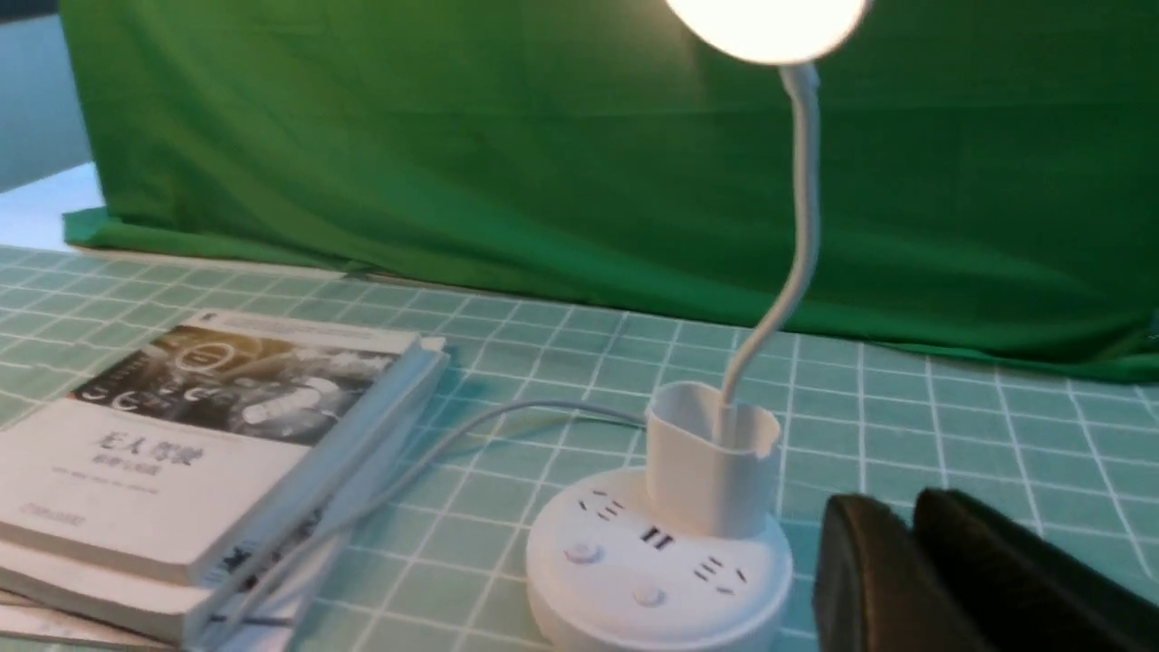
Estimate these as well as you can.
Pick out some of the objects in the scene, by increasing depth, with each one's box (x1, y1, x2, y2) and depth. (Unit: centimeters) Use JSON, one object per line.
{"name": "book", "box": [0, 342, 446, 646], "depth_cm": 38.1}
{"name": "white desk lamp", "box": [195, 0, 870, 652], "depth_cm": 40.9}
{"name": "book", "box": [0, 338, 445, 652], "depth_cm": 42.3}
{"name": "book", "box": [0, 312, 421, 586], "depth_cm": 46.3}
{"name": "green cloth", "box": [62, 0, 1159, 381], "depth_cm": 57.0}

